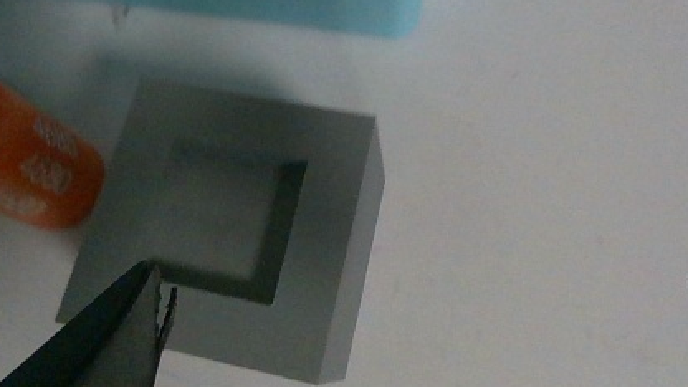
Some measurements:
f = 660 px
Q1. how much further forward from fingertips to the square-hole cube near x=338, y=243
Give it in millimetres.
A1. approx. 90 mm

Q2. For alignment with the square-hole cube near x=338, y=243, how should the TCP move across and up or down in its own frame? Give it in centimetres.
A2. left by 1.1 cm, down by 7.3 cm

